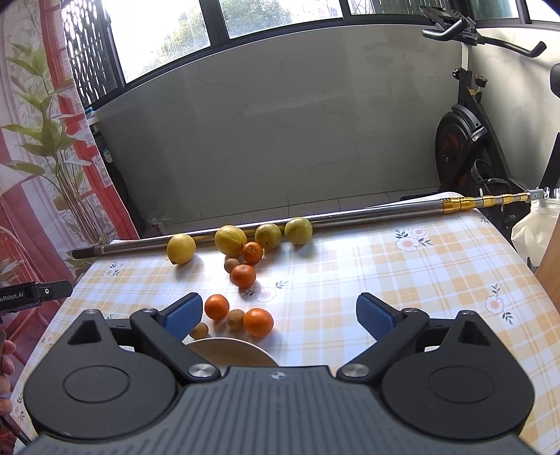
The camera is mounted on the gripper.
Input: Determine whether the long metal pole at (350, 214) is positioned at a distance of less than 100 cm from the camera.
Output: yes
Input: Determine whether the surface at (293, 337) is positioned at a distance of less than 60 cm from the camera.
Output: yes
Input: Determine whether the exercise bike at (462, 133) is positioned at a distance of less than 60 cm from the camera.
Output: no
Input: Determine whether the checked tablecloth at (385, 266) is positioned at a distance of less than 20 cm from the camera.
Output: no
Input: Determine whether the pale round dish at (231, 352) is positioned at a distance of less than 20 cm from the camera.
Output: no
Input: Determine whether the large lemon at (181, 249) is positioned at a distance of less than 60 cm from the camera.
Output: yes
